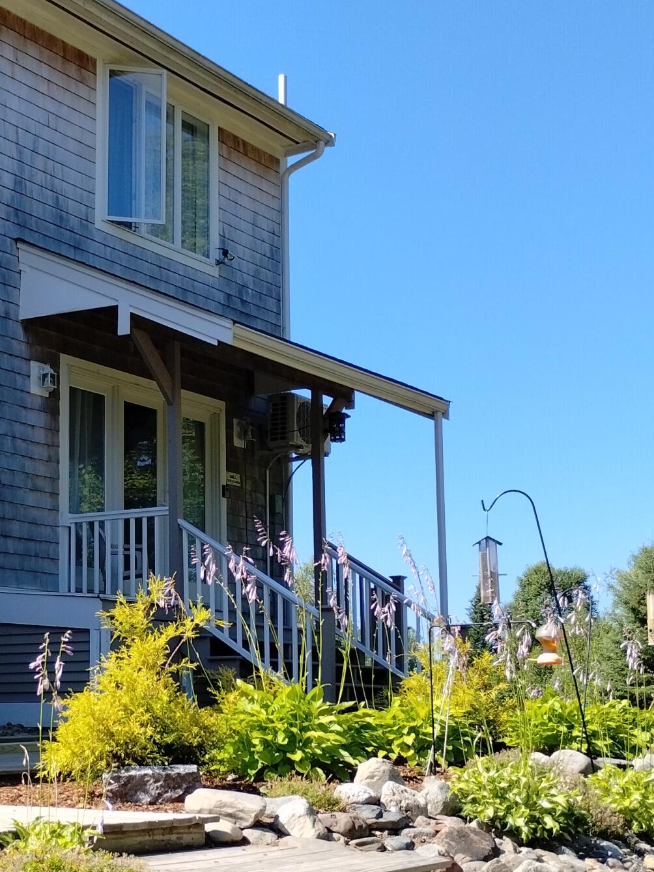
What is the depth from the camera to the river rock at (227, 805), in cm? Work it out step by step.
Opposite edges: (184, 801), (271, 817)
Real size across the view ≈ 35.8 cm
Apparent size = √((271 − 184)² + (817 − 801)²) = 88 px
Focal length ≈ 1580 px
Distance = focal length × real size ÷ apparent size = 1580 × 35.8 ÷ 88 = 642.8 cm
